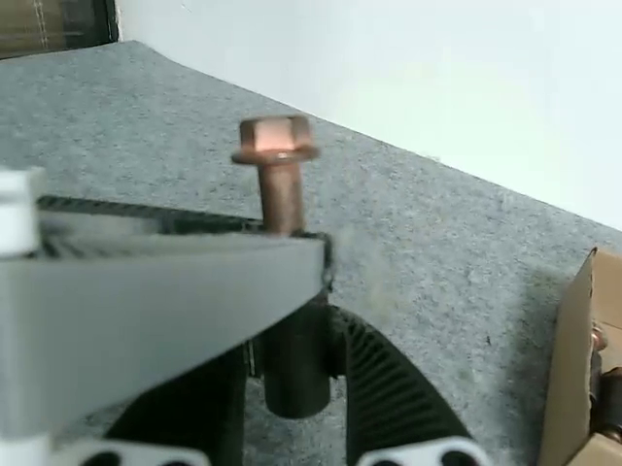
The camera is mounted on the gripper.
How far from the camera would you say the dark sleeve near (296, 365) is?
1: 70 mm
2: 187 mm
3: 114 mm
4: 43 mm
3

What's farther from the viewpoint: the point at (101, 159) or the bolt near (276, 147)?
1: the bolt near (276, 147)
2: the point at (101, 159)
2

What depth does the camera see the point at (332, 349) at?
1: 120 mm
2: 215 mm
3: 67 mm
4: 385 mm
1

